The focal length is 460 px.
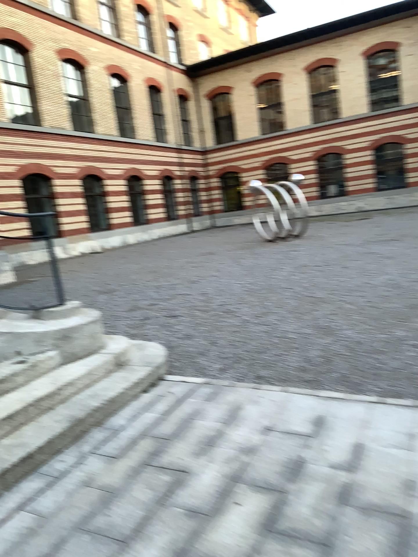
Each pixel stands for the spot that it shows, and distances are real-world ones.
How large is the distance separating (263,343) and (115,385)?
1738 mm

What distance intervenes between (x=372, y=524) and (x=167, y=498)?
104cm

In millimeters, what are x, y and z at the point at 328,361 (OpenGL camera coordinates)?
(1116, -822, -4273)

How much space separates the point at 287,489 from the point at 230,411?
1.01 m

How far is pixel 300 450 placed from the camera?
2807mm

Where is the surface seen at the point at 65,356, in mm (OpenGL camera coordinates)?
(-1226, -726, -3969)

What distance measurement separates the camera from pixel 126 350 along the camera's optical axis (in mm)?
4309

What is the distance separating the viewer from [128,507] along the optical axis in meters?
2.45

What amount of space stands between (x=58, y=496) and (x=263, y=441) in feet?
4.13

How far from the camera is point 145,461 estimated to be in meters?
2.88

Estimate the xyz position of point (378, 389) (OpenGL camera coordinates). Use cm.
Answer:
(132, -91, -358)

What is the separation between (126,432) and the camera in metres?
3.24

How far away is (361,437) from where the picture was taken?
9.47 ft

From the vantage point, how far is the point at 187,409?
3.52 metres

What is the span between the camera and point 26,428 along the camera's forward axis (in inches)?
124

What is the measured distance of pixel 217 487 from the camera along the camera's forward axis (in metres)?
2.53
